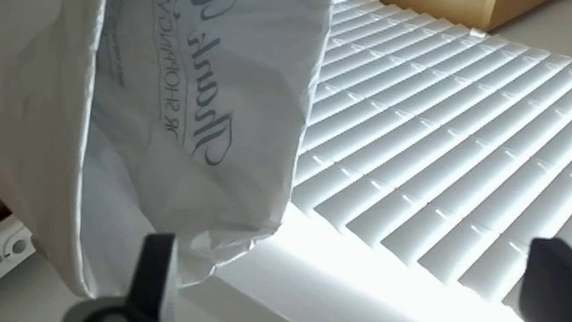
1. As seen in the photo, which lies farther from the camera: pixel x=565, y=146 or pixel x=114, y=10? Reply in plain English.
Pixel x=565, y=146 lies farther out.
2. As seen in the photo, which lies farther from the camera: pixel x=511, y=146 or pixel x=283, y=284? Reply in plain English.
Pixel x=511, y=146 lies farther out.
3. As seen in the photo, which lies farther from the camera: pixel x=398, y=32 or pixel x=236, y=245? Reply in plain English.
Pixel x=398, y=32 lies farther out.
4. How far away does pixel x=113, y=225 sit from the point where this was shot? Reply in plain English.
I'd say 44.3 cm.
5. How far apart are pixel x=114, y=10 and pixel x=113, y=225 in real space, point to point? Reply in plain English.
Around 20.9 cm, point to point.
